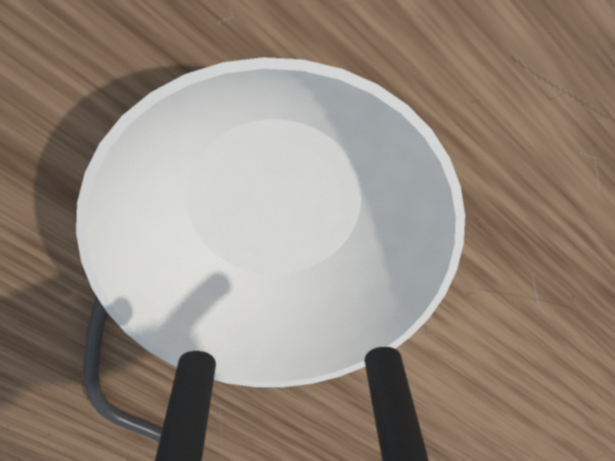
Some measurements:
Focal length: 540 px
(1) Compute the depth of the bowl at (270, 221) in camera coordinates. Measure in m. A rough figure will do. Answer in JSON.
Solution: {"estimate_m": 0.22}
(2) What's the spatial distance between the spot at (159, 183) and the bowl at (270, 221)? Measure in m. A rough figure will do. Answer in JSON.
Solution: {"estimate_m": 0.05}
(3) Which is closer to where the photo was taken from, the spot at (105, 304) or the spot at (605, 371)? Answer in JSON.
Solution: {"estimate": "spot at (105, 304)"}
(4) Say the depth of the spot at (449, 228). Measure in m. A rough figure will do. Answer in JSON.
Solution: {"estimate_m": 0.18}
